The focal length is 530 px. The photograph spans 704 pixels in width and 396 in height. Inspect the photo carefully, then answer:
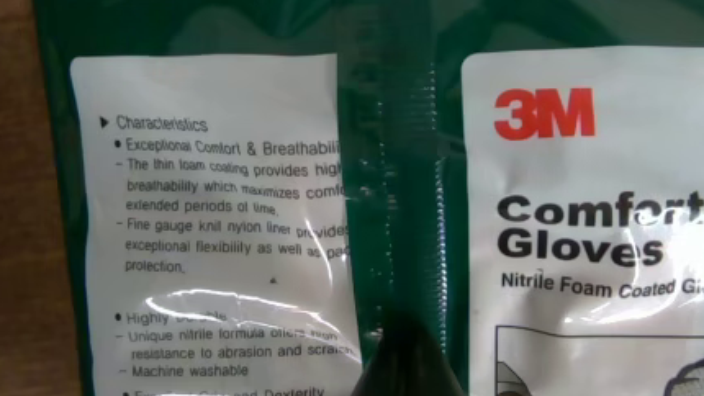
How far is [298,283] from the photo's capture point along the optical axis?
10.1 cm

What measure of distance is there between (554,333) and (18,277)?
109 millimetres

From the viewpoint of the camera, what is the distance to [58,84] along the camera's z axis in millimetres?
108

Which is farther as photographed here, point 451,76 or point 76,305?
point 76,305

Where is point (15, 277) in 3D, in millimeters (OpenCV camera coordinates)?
(-70, 16, 120)

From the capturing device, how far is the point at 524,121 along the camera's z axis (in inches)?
3.57

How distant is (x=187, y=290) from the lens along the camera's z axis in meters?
0.105

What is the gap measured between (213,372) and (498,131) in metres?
0.070

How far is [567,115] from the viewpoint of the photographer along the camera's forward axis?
0.089 meters

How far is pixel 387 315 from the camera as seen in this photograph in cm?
10.0

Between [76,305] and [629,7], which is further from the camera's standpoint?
[76,305]

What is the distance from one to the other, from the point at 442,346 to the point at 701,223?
51 mm

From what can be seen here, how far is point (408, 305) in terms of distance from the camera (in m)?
0.099

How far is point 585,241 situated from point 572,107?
0.078ft

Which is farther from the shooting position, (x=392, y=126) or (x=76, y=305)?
(x=76, y=305)

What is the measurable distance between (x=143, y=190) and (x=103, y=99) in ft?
0.060

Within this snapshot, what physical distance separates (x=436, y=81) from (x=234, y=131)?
37 mm

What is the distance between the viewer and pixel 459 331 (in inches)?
3.82

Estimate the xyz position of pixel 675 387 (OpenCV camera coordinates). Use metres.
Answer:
(0.059, 0.035, 0.092)

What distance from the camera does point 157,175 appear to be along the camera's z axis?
0.332 feet

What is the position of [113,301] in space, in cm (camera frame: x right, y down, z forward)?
(-4.5, 2.0, 10.8)
